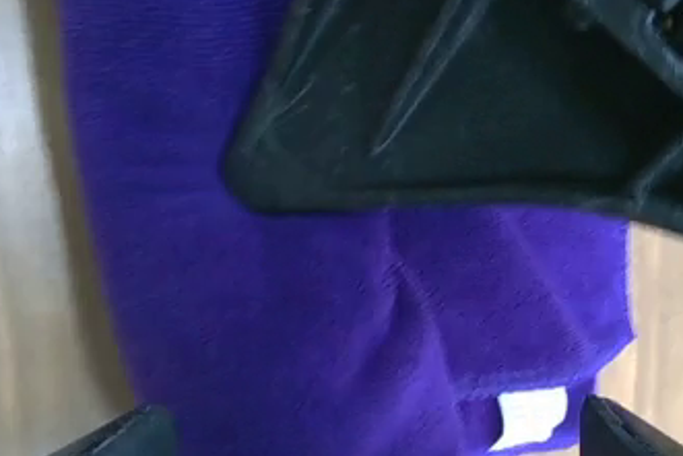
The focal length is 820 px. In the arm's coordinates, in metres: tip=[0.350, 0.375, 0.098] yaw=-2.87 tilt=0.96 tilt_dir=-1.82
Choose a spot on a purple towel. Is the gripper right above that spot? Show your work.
Purple towel: pixel (331, 357)
Where the gripper would land: (329, 409)
Offset right in the picture: about 0.002 m
Offset up in the picture: about 0.011 m
Picture right, in the arm's axes = (cos(yaw), sin(yaw)) = (cos(-2.87), sin(-2.87)) = (-0.963, -0.268)
Picture up, in the arm's axes = (-sin(yaw), cos(yaw)) = (0.268, -0.963)
Move = offset right * picture right + offset up * picture up = 0.002 * (-0.963, -0.268) + 0.011 * (0.268, -0.963) = (0.001, -0.011) m
Target = tip + move = (0.350, 0.375) + (0.001, -0.011) = (0.351, 0.364) m
Length of the move = sqrt(0.001^2 + (-0.011)^2) = 0.011 m
Lined up (within 0.02 m)? 0.011 < 0.02, so yes
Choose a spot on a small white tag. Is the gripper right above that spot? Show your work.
Small white tag: pixel (533, 413)
Where the gripper would land: (329, 409)
Offset right in the picture: about 0.091 m
Offset up in the picture: about -0.018 m
Picture right, in the arm's axes = (cos(yaw), sin(yaw)) = (cos(-2.87), sin(-2.87)) = (-0.963, -0.268)
Picture up, in the arm's axes = (-sin(yaw), cos(yaw)) = (0.268, -0.963)
Move = offset right * picture right + offset up * picture up = 0.091 * (-0.963, -0.268) + (-0.018) * (0.268, -0.963) = (-0.092, -0.007) m
Target = tip + move = (0.350, 0.375) + (-0.092, -0.007) = (0.258, 0.368) m
Length of the move = sqrt((-0.092)^2 + (-0.007)^2) = 0.092 m
Lined up (within 0.02 m)? 0.092 >= 0.02, so no
